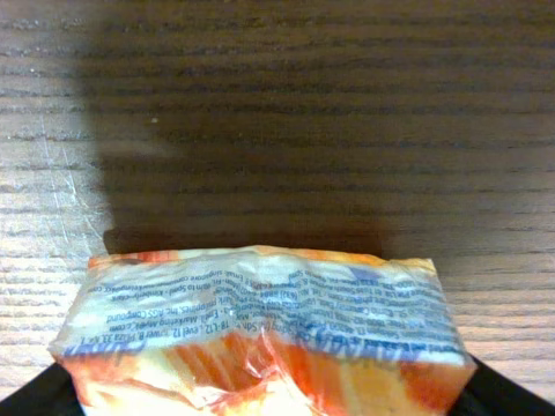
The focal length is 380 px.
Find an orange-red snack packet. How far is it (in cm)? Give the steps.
Pixel: (260, 329)
Edge pixels: (61, 331), (456, 331)
Size in the image = 456 - 61 = 395 px
True size ≈ 7.0 cm
Depth = focal length × true size / size in the image = 380 × 7.0 / 395 = 6.7 cm
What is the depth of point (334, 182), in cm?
7.7
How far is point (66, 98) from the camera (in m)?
0.068
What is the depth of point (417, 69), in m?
0.066
